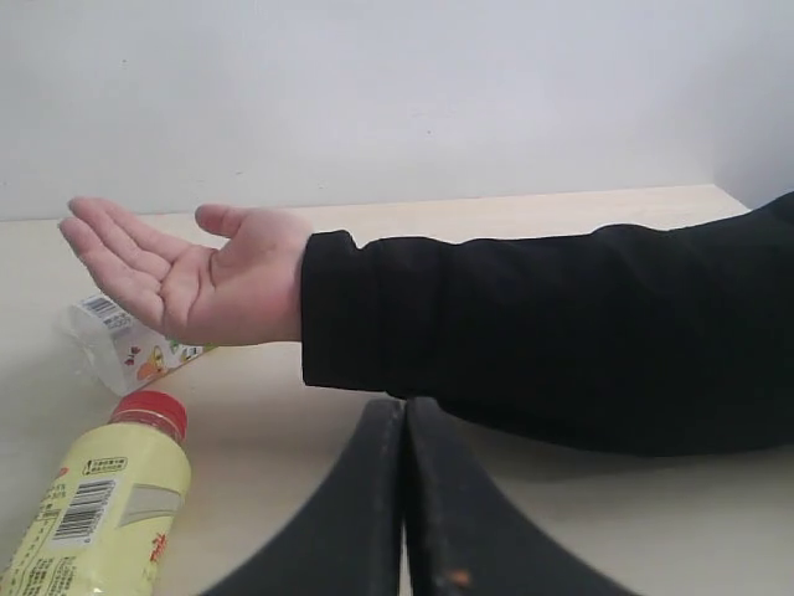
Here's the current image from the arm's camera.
Query: How much should the claw move across and up or down to aim at the yellow bottle?
Result: Approximately 4.9 in to the left and 4.6 in down.
Query: Find the depth of the yellow bottle.
Result: Roughly 10.1 in from the viewpoint.
Query: Tell me whether the jaws would still fall short of the dark sleeve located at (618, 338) once pushed 3 in along their axis. Yes or no?
Result: yes
Query: To get my fingers lined up with the dark sleeve, which way and how far do I move sideways?
Result: Something like 4.1 in to the right.
